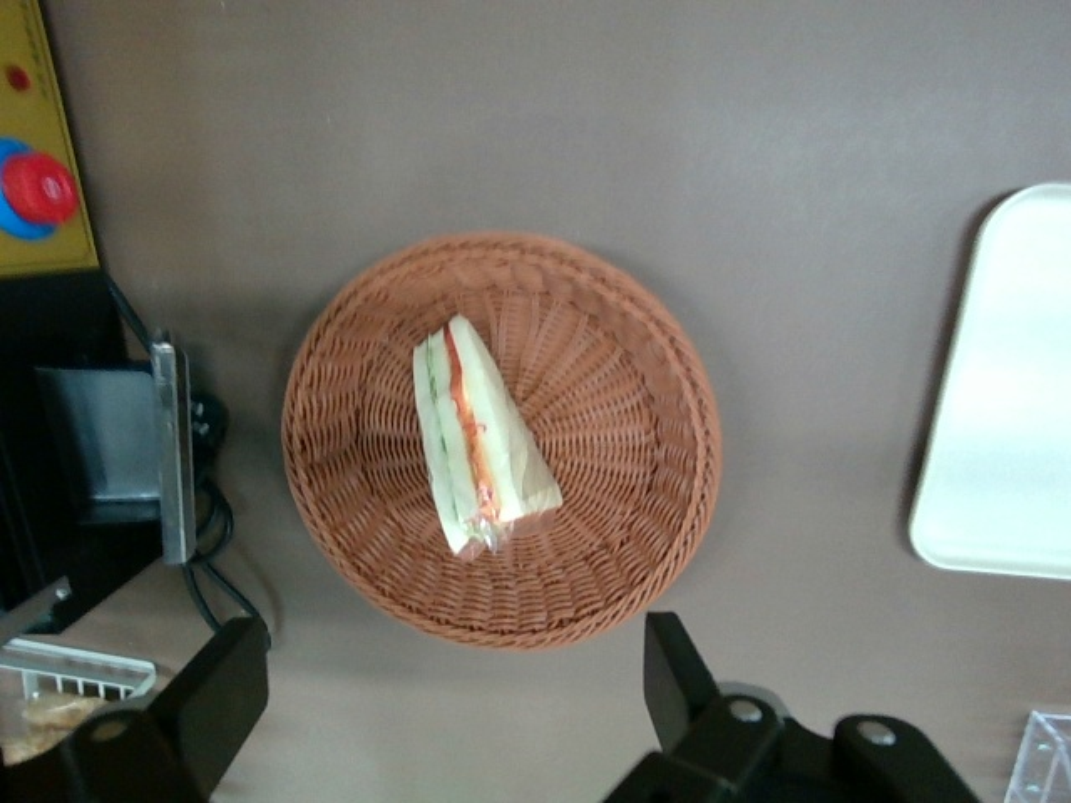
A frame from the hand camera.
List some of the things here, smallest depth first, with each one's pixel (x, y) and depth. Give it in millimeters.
- wrapped sandwich: [491, 482]; 367 mm
- red emergency stop button: [39, 188]; 387 mm
- brown wicker basket: [618, 398]; 451 mm
- white tray: [994, 487]; 456 mm
- white plastic basket: [40, 668]; 566 mm

